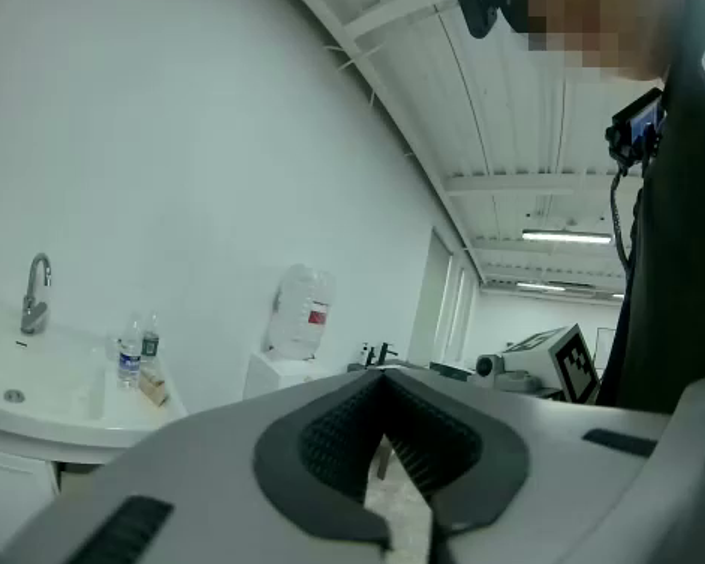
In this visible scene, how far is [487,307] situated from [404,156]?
3.38m

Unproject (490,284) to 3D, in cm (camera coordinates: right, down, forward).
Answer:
(274.2, 9.9, 402.7)

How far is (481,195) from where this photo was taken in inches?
93.87

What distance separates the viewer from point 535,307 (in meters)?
3.51

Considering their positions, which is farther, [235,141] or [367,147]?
[367,147]

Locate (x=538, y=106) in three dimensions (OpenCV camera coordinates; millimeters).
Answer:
(1412, -1351, 1095)

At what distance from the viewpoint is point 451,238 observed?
3.12 metres

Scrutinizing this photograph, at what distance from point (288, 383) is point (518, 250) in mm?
3767

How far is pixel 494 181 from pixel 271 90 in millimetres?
2270

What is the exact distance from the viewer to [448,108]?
4.839 feet

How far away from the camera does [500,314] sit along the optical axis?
3.77 meters

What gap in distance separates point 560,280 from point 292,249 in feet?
15.08

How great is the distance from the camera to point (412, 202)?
213.8cm

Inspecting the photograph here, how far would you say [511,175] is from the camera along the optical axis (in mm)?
1910

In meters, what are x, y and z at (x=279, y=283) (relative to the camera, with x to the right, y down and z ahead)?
(-0.378, 0.010, 1.155)

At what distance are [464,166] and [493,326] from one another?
122.13 inches

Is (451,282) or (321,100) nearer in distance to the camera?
(321,100)

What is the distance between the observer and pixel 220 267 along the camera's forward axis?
0.92m

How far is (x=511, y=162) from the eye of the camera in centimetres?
176.2

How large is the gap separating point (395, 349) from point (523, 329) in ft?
10.27

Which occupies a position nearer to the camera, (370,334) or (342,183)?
(342,183)

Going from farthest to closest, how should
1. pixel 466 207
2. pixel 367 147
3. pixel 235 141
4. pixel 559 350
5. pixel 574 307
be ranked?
1. pixel 574 307
2. pixel 466 207
3. pixel 367 147
4. pixel 235 141
5. pixel 559 350

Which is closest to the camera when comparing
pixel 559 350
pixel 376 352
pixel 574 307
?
pixel 559 350
